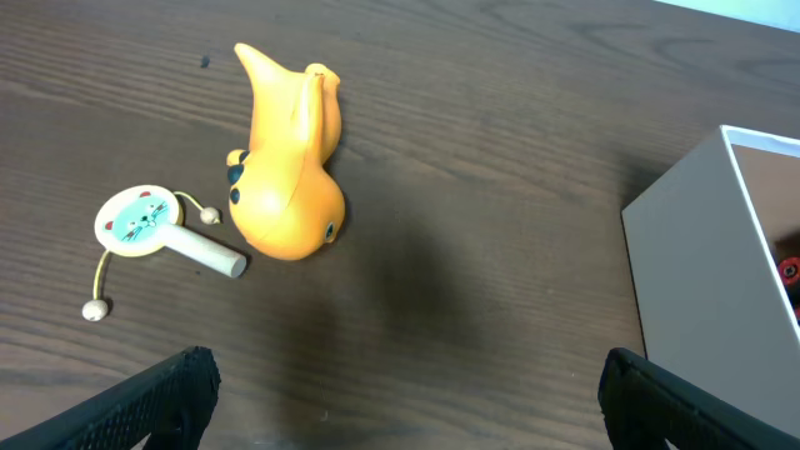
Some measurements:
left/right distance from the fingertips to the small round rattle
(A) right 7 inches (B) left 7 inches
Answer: B
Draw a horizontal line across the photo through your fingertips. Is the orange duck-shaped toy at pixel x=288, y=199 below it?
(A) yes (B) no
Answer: B
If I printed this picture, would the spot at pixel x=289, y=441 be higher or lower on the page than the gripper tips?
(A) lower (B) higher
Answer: A
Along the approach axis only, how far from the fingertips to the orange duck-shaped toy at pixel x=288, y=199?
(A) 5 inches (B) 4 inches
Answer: A
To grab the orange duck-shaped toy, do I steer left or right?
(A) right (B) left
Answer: B
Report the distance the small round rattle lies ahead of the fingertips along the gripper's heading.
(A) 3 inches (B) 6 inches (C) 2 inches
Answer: B
